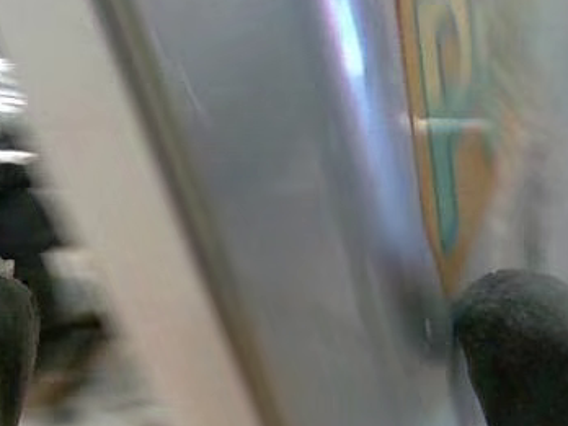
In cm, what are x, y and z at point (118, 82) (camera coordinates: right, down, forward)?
(-2.1, -1.6, 8.3)

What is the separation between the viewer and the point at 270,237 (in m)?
0.090

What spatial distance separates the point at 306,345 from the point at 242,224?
0.065ft

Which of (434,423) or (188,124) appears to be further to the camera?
(434,423)

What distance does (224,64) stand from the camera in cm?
8.5

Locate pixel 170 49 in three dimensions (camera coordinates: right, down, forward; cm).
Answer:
(-1.4, -2.0, 8.3)

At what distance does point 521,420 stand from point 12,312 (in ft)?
0.217

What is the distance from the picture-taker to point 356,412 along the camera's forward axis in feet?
0.323

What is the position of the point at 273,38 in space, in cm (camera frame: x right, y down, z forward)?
(-0.2, -2.2, 8.6)

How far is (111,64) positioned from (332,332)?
0.153 ft

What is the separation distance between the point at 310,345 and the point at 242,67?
0.128 feet

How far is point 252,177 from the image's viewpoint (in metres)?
0.088

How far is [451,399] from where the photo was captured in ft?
0.358

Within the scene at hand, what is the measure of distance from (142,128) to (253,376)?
0.038m

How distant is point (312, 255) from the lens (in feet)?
0.303

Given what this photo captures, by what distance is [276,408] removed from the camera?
3.76 inches

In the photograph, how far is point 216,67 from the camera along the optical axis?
84 millimetres

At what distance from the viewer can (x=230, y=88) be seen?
0.280 feet

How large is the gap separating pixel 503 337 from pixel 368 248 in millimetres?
23
